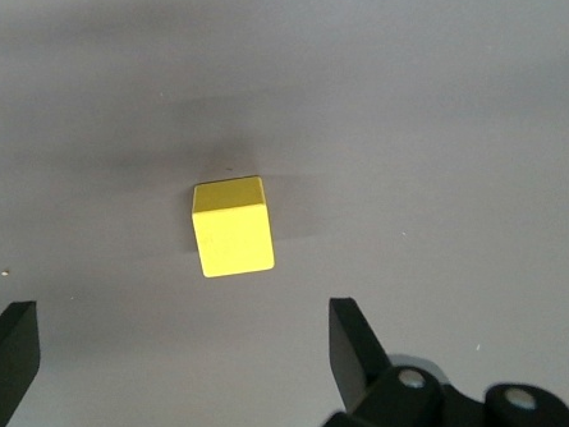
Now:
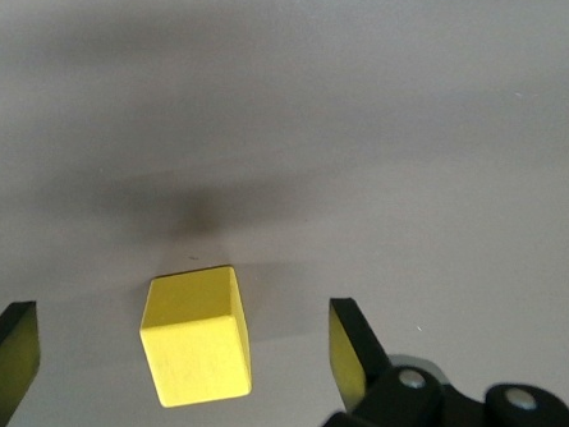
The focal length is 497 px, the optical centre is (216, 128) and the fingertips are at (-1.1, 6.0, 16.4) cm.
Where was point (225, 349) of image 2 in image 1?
[257, 231]
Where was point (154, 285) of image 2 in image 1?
[197, 190]
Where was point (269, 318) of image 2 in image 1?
[286, 220]
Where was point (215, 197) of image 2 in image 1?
[245, 124]
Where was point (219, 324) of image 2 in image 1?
[253, 209]
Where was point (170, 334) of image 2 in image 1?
[215, 217]
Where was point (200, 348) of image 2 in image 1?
[237, 230]
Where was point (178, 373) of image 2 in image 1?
[219, 249]
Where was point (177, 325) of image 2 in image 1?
[220, 210]
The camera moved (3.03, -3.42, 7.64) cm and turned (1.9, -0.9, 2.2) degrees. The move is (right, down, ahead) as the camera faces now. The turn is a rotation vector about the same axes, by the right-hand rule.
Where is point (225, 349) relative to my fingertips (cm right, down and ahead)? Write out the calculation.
In image 1: (257, 231)
Lens distortion: small
Corrected for the turn = (257, 231) rotated by (-1.9, 0.9, -2.2) degrees = (269, 247)
Parallax in y = 247 - 349 = -102 px
Pixels from centre = 247 - 128 = 119 px
Depth = (focal length * move down - pixels from centre * move ahead) / parallax = (497 * (-3.42) - 119 * 7.64) / (-102) = (-1699.74 - 909.16) / (-102) = -2608.9 / (-102) = 25.6 cm
Right of the camera = (x - centre x) * depth / focal length = (225 - 216) * 25.6 / 497 = 0.5 cm
Down from the camera = (y - centre y) * depth / focal length = (349 - 128) * 25.6 / 497 = 11.4 cm
Offset = (right, down, depth) - fingertips = (0.5, 11.4, 25.6) - (-1.1, 6.0, 16.4) = (1.6, 5.4, 9.2) cm
Would closing now pinch that exact spot? no
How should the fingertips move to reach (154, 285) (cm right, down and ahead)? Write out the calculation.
In image 1: (197, 190)
Lens distortion: small
Corrected for the turn = (197, 190) rotated by (-1.9, 0.9, -2.2) degrees = (207, 207)
Parallax in y = 207 - 285 = -78 px
Pixels from centre = 207 - 128 = 79 px
Depth = (focal length * move down - pixels from centre * move ahead) / parallax = (497 * (-3.42) - 79 * 7.64) / (-78) = (-1699.74 - 603.56) / (-78) = -2303.3 / (-78) = 29.5 cm
Right of the camera = (x - centre x) * depth / focal length = (154 - 216) * 29.5 / 497 = -3.7 cm
Down from the camera = (y - centre y) * depth / focal length = (285 - 128) * 29.5 / 497 = 9.3 cm
Offset = (right, down, depth) - fingertips = (-3.7, 9.3, 29.5) - (-1.1, 6.0, 16.4) = (-2.6, 3.3, 13.1) cm
Would closing now pinch that exact spot? no
